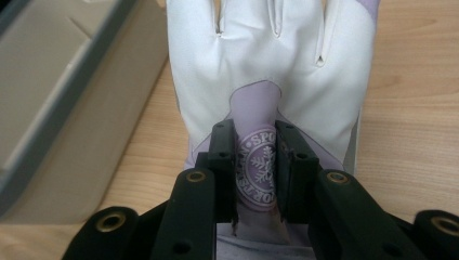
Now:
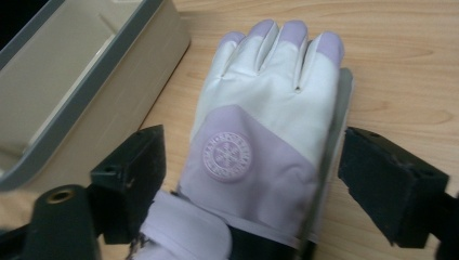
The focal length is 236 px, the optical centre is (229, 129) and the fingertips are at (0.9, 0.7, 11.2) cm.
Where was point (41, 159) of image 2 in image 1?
[23, 183]
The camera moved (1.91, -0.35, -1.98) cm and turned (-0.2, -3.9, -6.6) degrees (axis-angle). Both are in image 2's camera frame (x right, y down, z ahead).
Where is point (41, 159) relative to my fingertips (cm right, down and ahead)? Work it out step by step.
Match in image 1: (23, 183)
Lens distortion: small
Without the rotation = (23, 183) rotated by (0.2, 3.9, 6.6) degrees = (45, 157)
Parallax in x = 45 − 41 = 4 px, too small to triangulate
Depth by eye ≈ 18.2 cm
Right of the camera = (x − centre x) × depth / focal length = (41 − 229) × 18.2 / 236 = -14.5 cm
Down from the camera = (y − centre y) × depth / focal length = (159 − 129) × 18.2 / 236 = 2.3 cm
From the fingertips = (right, down, depth) − fingertips = (-14.5, 2.3, 18.2) − (0.9, 0.7, 11.2) = (-15.4, 1.6, 7.0) cm
Between the fingers? no
